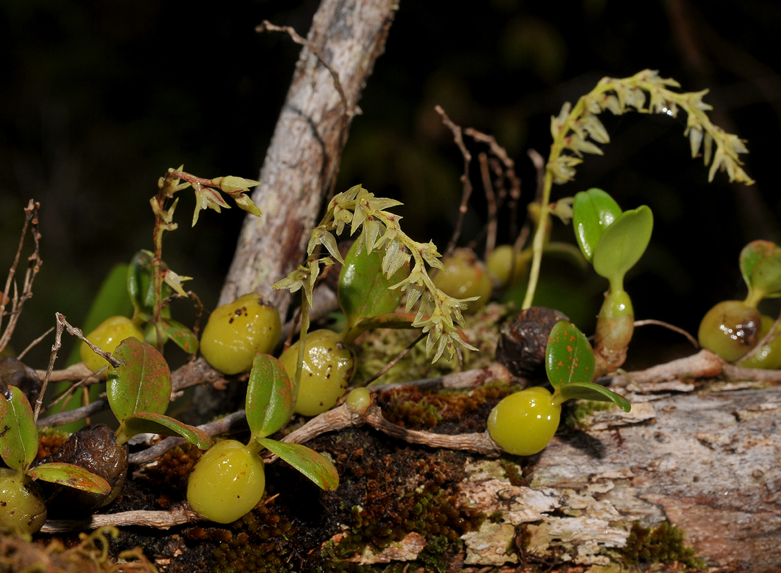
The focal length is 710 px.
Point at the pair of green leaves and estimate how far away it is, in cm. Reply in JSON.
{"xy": [276, 415], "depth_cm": 8.4}
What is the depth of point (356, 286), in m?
0.10
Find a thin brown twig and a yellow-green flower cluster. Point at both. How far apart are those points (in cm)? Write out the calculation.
Thin brown twig: at (126, 519), depth: about 8.3 cm
Yellow-green flower cluster: at (393, 259), depth: about 7.8 cm
Offset across the image: about 4.3 cm
Depth offset = 8.3 - 7.8 = 0.5 cm
Straight-line distance = sqrt(offset across the image^2 + depth offset^2) = sqrt(4.3^2 + 0.5^2) = 4.3 cm
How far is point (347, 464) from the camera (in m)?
0.09
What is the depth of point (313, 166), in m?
0.12
